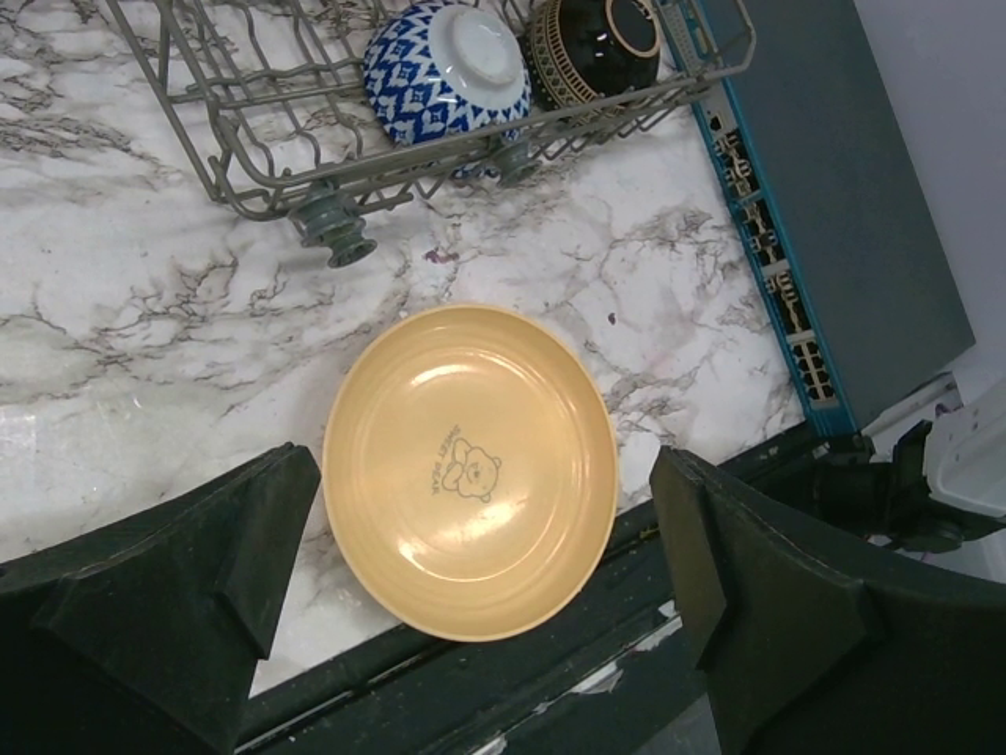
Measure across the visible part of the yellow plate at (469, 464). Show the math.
Physical size ≈ 19.7 cm
Edge pixels: (469, 305), (469, 640)
Size in the image = 640 − 305 = 335 px
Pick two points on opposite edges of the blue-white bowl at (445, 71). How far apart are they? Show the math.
Physical size ≈ 10.0 cm
Edge pixels: (365, 85), (518, 48)
Size in the image = √((518 − 365)² + (85 − 48)²) = 157 px
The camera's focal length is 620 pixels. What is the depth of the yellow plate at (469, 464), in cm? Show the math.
Depth = focal length × physical size / size in the image = 620 × 19.7 / 335 = 36.5 cm
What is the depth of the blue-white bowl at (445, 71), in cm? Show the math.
Depth = focal length × physical size / size in the image = 620 × 10.0 / 157 = 39.5 cm
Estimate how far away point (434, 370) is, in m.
0.386
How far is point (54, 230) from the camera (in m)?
0.300
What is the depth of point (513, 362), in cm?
41.2
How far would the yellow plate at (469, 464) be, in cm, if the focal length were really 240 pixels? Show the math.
Depth = focal length × physical size / size in the image = 240 × 19.7 / 335 = 14.1 cm
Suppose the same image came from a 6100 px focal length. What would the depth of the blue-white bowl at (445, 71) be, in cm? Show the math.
Depth = focal length × physical size / size in the image = 6100 × 10.0 / 157 = 388.5 cm
